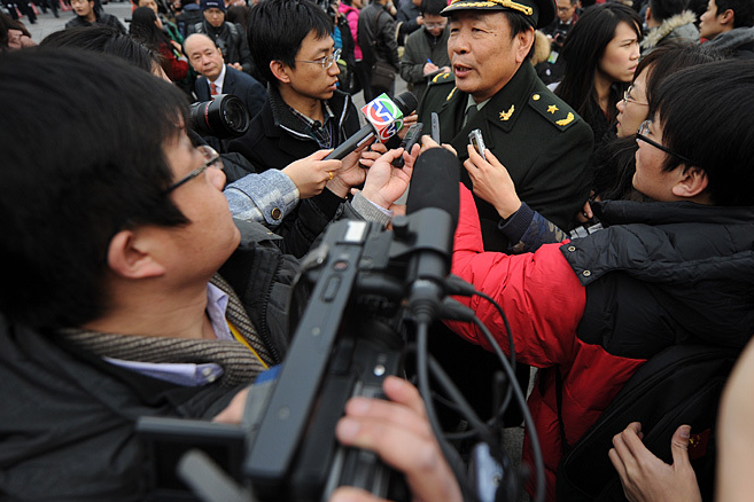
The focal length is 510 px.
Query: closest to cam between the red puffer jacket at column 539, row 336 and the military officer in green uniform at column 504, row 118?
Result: That would be the red puffer jacket.
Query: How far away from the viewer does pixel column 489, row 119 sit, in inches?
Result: Depth: 52 inches.
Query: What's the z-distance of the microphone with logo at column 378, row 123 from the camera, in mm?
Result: Roughly 1134 millimeters.
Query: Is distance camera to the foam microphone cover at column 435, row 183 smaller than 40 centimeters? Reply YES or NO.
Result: NO
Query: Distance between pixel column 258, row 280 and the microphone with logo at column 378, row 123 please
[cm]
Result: ~46 centimeters
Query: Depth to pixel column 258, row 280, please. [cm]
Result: Its depth is about 83 centimeters.
